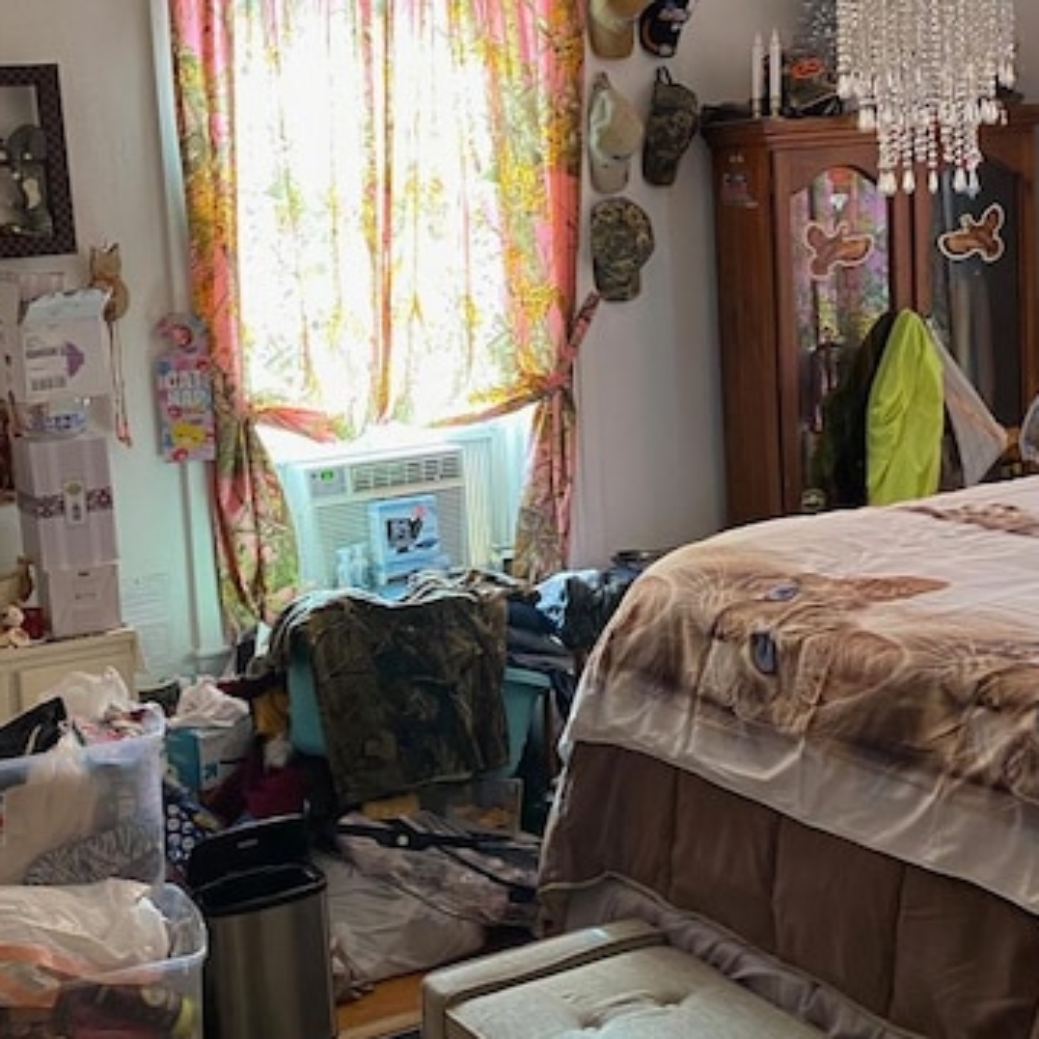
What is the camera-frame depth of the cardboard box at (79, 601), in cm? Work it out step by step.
Edges: (38, 601), (121, 601)
True size across the line of sight ~ 18.1 cm
Size in the image = 121 - 38 = 83 px
Focal length ~ 1770 px
Depth = focal length * true size / size in the image = 1770 * 18.1 / 83 = 386.0 cm
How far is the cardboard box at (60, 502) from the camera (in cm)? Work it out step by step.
Edges: (67, 431), (65, 569)
True size across the line of sight ~ 29.8 cm
Size in the image = sqrt((67 - 65)**2 + (569 - 431)**2) = 138 px
Depth = focal length * true size / size in the image = 1770 * 29.8 / 138 = 382.2 cm
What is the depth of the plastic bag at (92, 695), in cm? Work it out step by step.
Edges: (63, 705), (131, 691)
True size across the line of sight ~ 13.9 cm
Size in the image = sqrt((131 - 63)**2 + (705 - 691)**2) = 69 px
Depth = focal length * true size / size in the image = 1770 * 13.9 / 69 = 356.6 cm
